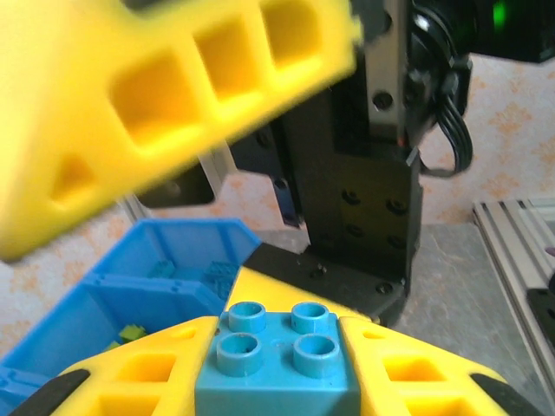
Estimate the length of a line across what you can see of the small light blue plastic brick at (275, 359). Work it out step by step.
Real span ≈ 2.9 cm
Edge pixels: (205, 359), (349, 359)
Span in the image = 349 - 205 = 144 px
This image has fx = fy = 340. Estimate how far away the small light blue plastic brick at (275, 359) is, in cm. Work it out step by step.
Distance from the camera = focal length · real span / span in the image = 340 · 2.9 / 144 = 6.8 cm
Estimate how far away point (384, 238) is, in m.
0.118
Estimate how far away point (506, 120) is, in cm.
54.5
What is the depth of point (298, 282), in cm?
13.3
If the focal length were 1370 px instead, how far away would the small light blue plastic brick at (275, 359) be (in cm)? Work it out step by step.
Distance from the camera = focal length · real span / span in the image = 1370 · 2.9 / 144 = 27.6 cm
